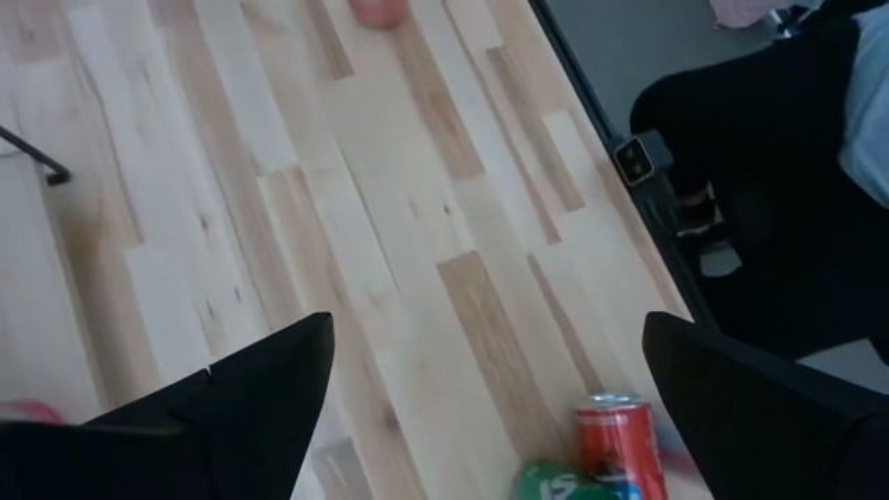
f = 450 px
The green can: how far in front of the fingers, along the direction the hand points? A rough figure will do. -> The axial distance from the jaws to the green can is 0.18m.
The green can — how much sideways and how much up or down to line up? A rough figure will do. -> Lining the jaws up with the green can requires a translation of 0.07m right and 0.23m down.
